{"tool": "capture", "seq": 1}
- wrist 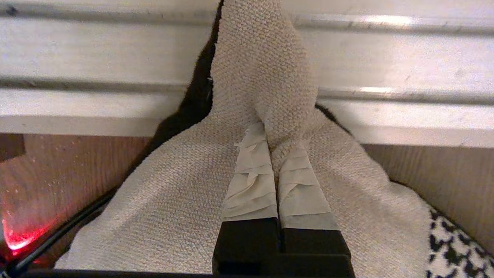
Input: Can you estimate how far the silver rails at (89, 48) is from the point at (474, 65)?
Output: Approximately 318 millimetres.
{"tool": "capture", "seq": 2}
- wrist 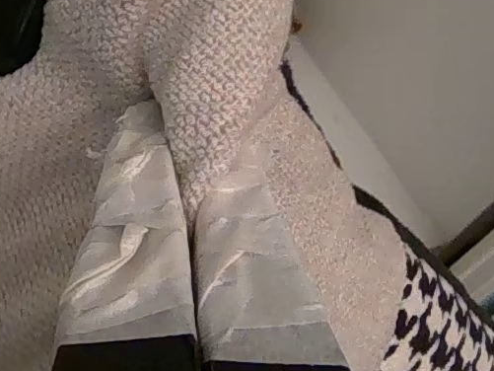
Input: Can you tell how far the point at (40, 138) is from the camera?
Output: Approximately 161 millimetres.
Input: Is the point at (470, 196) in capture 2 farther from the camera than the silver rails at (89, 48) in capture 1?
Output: Yes.
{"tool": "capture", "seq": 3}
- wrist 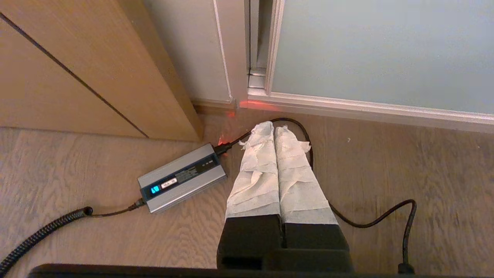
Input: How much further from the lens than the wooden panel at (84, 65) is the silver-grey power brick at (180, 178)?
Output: Approximately 281 millimetres.
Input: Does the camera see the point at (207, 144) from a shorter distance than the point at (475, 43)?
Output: No.
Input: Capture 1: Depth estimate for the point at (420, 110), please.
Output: Approximately 230 millimetres.
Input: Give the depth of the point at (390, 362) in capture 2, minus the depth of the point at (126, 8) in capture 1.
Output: 54 millimetres.
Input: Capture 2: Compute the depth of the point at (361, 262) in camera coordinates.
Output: Approximately 229 millimetres.
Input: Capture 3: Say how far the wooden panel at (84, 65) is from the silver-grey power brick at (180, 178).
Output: Approximately 369 millimetres.
